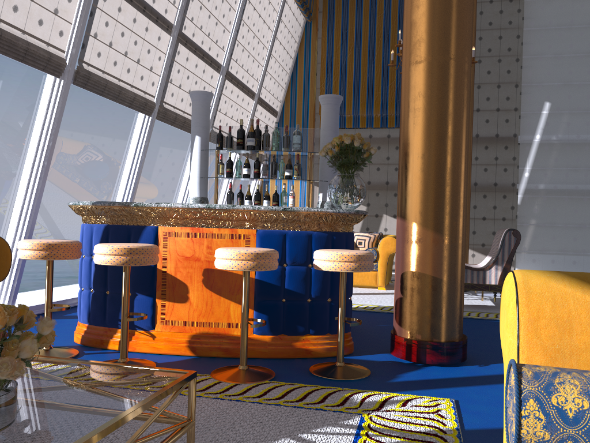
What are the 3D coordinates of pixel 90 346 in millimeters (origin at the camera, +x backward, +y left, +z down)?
(-3755, 1581, 881)

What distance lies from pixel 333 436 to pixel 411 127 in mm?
2214

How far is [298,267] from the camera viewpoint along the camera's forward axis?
362cm

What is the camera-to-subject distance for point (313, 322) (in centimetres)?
363

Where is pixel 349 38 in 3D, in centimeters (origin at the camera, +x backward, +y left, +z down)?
(-990, -84, -364)

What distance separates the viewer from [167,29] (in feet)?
19.0

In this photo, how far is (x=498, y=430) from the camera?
2.41m

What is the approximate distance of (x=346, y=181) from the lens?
3663mm

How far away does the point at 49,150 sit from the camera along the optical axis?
4556mm

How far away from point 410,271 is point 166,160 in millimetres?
27071

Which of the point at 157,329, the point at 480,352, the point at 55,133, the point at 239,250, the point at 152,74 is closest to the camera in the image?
the point at 239,250

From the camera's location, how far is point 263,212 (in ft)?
11.6

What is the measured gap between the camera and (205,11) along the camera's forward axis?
6.48m

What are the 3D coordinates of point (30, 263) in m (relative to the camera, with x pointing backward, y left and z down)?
(-23.93, 12.89, 1.70)

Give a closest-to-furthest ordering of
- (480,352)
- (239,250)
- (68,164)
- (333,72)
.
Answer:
(239,250)
(480,352)
(333,72)
(68,164)

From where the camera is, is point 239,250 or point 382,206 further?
point 382,206

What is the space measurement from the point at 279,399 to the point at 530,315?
1.76 m

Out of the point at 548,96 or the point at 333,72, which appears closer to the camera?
the point at 548,96

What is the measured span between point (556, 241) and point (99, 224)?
26.2 ft

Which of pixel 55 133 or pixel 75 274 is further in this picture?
pixel 75 274

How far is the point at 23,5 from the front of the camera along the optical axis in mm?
3912

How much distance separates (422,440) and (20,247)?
2.71m

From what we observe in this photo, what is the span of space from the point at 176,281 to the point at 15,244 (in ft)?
6.44
